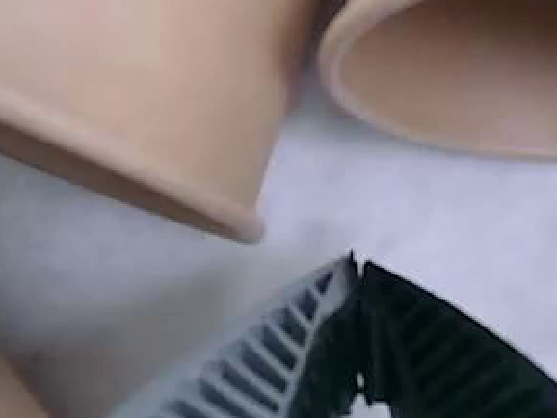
Q1. camera-to-spot at (342, 2) minus camera-to-spot at (180, 162)? Roughly is fine. Reply in plain English.
A1. Depth difference is 2 in.

Q2. distance camera the spot at (503, 390)
Roughly is fine. Reply in plain English.
A2. 4 in, roughly.

Q3. Which has the lower depth value, the spot at (122, 307) or the spot at (288, 70)? Reply in plain English.
A3. The spot at (288, 70) is nearer.

Q4. 4 in: is the spot at (106, 295) farther than that from the camera? (Y/N)
A4. Y

